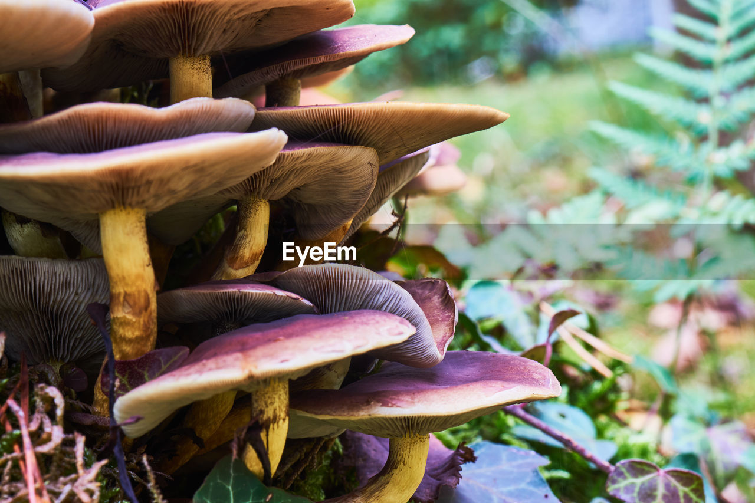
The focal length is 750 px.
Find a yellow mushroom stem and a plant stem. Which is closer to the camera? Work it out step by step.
Yellow mushroom stem: pixel (128, 282), depth ≈ 14.7 cm
Plant stem: pixel (558, 436), depth ≈ 22.4 cm
Compare the depths: 14.7 < 22.4
Closer: yellow mushroom stem
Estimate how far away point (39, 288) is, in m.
0.15
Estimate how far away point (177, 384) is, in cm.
12.4
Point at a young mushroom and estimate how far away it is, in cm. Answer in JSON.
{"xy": [259, 369], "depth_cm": 12.5}
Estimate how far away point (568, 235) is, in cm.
29.7
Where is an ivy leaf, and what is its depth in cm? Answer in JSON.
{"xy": [239, 487], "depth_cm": 14.6}
